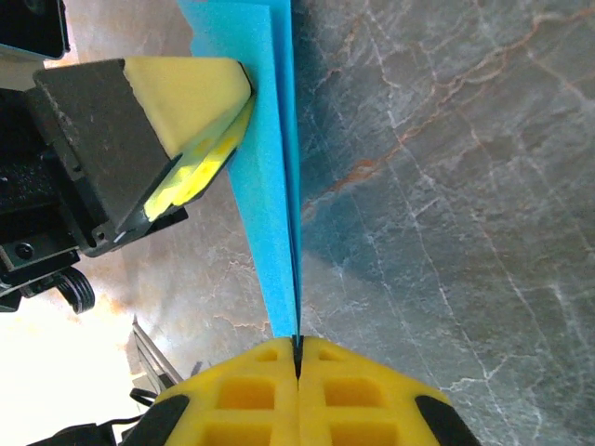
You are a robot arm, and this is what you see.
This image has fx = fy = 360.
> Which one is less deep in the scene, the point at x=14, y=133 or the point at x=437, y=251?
The point at x=437, y=251, I think.
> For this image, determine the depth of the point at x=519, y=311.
Its depth is about 7.9 cm.
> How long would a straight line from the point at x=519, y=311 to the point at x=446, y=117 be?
Best guess: 4.6 cm.
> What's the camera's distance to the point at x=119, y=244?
Looks like 13.7 cm.
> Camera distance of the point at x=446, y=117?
8.4 cm.
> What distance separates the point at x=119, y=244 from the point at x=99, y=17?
35.0 cm
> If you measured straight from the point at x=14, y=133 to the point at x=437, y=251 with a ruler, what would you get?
Around 14.4 cm.
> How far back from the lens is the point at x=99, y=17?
Somewhere near 37.2 cm.
